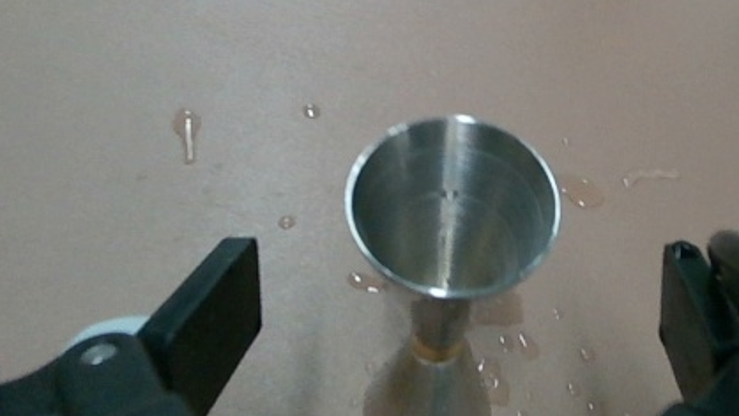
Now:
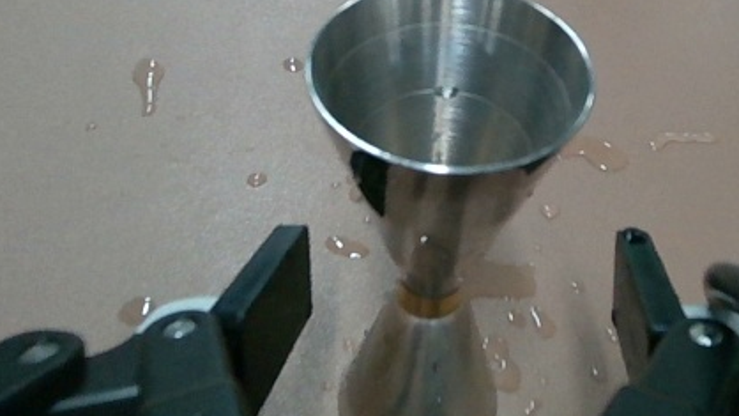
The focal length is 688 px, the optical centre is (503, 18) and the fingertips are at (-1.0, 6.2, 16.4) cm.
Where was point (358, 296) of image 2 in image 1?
[376, 325]
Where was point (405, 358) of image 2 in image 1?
[418, 388]
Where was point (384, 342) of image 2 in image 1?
[401, 375]
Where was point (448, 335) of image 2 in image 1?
[450, 373]
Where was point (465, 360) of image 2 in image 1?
[465, 386]
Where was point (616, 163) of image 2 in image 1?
[593, 200]
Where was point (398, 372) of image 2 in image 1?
[413, 398]
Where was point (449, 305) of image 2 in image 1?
[452, 352]
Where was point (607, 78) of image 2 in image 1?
[588, 117]
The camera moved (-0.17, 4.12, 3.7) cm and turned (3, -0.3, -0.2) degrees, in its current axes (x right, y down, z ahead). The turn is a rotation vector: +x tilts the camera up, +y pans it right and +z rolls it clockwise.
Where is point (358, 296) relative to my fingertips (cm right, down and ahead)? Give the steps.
In image 1: (376, 325)
Lens distortion: small
Corrected for the turn = (376, 325) rotated by (-3, 0.3, 0.2) degrees = (375, 368)
Shift in y = 368 - 296 = 72 px
Pixels from centre = 368 - 18 = 350 px
Depth = (focal length × move down - pixels from centre × move ahead) / shift = (688 × 4.12 - 350 × 3.7) / 72 = (2834.56 - 1295) / 72 = 1539.56 / 72 = 21.4 cm
Right of the camera = (x - centre x) × depth / focal length = (358 - 503) × 21.4 / 688 = -4.5 cm
Down from the camera = (y - centre y) × depth / focal length = (296 - 18) × 21.4 / 688 = 8.6 cm
From the fingertips = (right, down, depth) - fingertips = (-4.5, 8.6, 21.4) - (-1.0, 6.2, 16.4) = (-3.5, 2.4, 5.0) cm
Between the fingers? no
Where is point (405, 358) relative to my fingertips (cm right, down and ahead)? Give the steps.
In image 1: (418, 388)
Lens distortion: small
Corrected for the turn = (418, 388) rotated by (-3, 0.3, 0.2) degrees = (418, 435)
Shift in y = 435 - 358 = 77 px
Pixels from centre = 435 - 18 = 417 px
Depth = (focal length × move down - pixels from centre × move ahead) / shift = (688 × 4.12 - 417 × 3.7) / 77 = (2834.56 - 1542.9) / 77 = 1291.66 / 77 = 16.8 cm
Right of the camera = (x - centre x) × depth / focal length = (405 - 503) × 16.8 / 688 = -2.4 cm
Down from the camera = (y - centre y) × depth / focal length = (358 - 18) × 16.8 / 688 = 8.3 cm
From the fingertips = (right, down, depth) - fingertips = (-2.4, 8.3, 16.8) - (-1.0, 6.2, 16.4) = (-1.4, 2.1, 0.4) cm
Between the fingers? no
